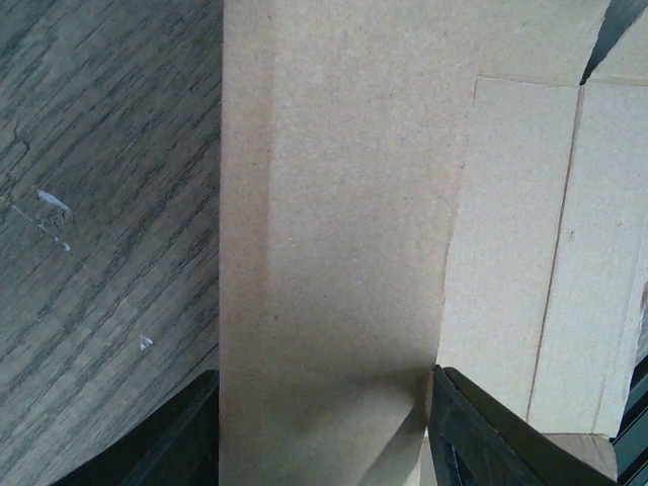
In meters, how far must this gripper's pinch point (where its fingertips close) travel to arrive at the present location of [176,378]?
0.097

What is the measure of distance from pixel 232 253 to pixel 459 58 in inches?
2.05

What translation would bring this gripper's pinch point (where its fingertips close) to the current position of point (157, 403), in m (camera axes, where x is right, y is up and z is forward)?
(-0.072, -0.031, 0.070)

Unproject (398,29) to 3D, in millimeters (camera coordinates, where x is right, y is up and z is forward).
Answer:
(12, 36, 66)

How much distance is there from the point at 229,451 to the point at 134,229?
0.346 feet

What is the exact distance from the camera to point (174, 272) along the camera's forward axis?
157 millimetres

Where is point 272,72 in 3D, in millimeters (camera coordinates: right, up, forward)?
(-9, 28, 63)

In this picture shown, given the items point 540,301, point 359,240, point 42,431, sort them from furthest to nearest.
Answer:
point 540,301, point 42,431, point 359,240

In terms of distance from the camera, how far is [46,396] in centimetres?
15.6

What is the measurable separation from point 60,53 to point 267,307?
13.1 cm

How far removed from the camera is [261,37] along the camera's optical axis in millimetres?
61

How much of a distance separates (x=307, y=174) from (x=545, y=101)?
15.4cm

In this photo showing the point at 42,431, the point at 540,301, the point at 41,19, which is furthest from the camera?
the point at 540,301

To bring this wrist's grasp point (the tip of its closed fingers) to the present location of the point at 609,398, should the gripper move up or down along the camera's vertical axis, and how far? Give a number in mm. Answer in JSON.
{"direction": "down", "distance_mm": 43}

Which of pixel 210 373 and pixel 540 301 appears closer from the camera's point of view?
pixel 210 373

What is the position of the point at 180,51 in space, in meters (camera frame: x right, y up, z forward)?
(-0.054, 0.071, 0.143)

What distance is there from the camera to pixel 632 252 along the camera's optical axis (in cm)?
19.2

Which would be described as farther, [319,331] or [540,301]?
[540,301]

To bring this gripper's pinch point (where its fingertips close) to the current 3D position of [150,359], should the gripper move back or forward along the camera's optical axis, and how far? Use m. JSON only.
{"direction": "forward", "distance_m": 0.066}

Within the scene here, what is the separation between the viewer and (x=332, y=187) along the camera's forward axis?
0.226 feet

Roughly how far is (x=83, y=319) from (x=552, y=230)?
204mm

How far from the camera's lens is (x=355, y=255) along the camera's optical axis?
0.237 feet

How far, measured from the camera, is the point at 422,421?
0.086m

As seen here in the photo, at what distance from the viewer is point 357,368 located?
0.077 metres

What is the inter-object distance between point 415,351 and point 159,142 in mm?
121

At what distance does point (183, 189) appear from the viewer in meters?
0.152
